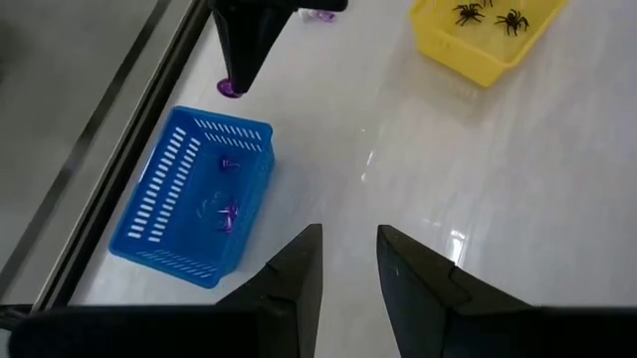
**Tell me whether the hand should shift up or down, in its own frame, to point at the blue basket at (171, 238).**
In the gripper's frame, pointing straight at the blue basket at (171, 238) requires the gripper to move down.

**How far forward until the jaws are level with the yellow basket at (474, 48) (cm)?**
21.6 cm more.

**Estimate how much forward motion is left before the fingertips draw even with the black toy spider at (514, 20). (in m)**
Approximately 0.292 m.

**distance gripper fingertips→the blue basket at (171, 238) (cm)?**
28.3 cm.

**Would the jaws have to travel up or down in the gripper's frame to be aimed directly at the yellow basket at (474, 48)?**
For pointing at the yellow basket at (474, 48), the required vertical shift in the end effector's frame is up.

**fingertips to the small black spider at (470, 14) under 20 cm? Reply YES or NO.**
NO

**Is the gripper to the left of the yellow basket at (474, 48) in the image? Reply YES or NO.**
YES

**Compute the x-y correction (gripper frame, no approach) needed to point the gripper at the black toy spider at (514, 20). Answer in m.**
Move 0.199 m to the right and 0.103 m up.

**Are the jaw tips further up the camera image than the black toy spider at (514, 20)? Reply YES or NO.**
NO.

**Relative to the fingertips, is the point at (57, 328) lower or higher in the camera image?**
The point at (57, 328) is lower in the camera image.

